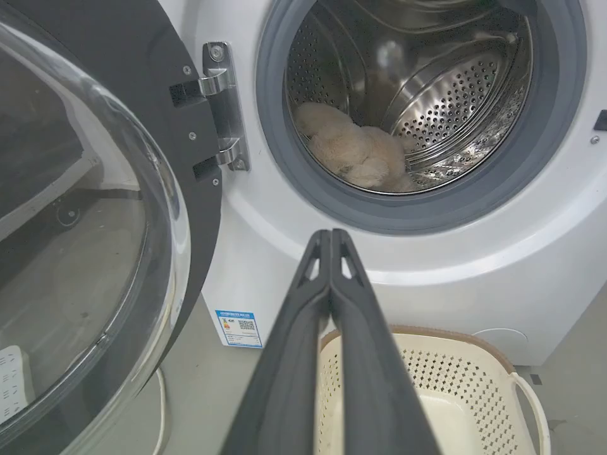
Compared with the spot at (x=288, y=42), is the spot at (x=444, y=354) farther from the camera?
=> Yes.
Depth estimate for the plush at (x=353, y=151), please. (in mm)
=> Approximately 529 millimeters.
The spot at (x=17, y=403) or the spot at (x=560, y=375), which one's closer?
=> The spot at (x=17, y=403).
